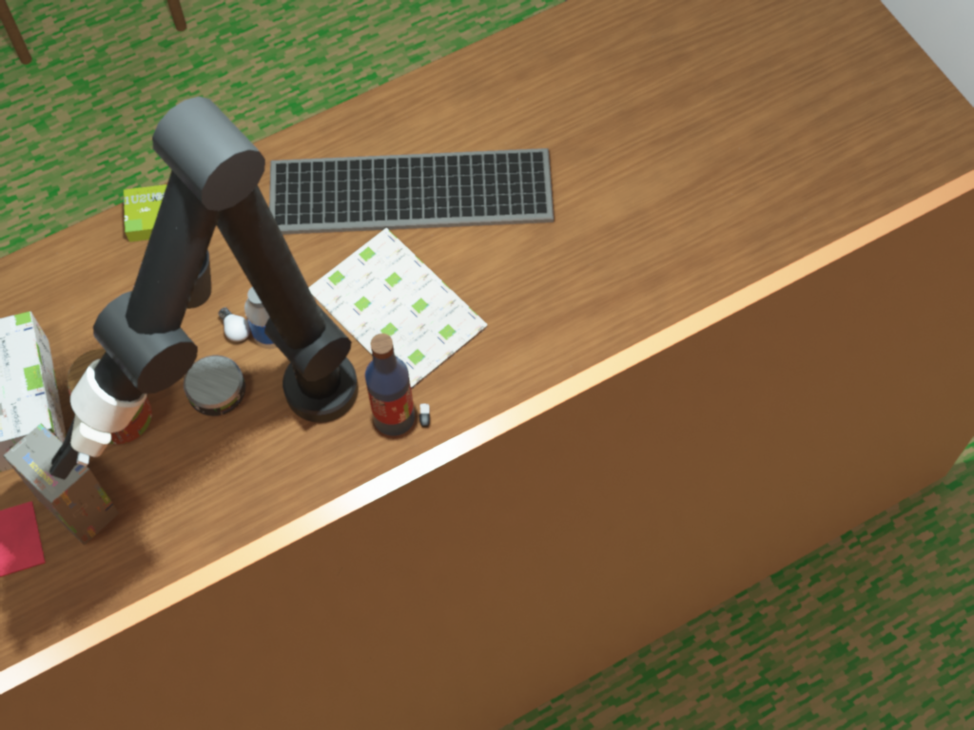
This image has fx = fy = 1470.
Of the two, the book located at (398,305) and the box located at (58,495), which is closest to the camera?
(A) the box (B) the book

A

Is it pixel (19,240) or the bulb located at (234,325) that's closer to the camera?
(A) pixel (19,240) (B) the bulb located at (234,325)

B

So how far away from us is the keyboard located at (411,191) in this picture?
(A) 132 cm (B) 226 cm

B

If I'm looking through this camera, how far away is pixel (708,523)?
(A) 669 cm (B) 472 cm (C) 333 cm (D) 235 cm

D

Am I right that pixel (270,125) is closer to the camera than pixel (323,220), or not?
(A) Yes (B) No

B

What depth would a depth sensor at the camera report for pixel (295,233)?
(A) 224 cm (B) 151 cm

A

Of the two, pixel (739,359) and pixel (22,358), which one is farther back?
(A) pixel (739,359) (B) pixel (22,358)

B

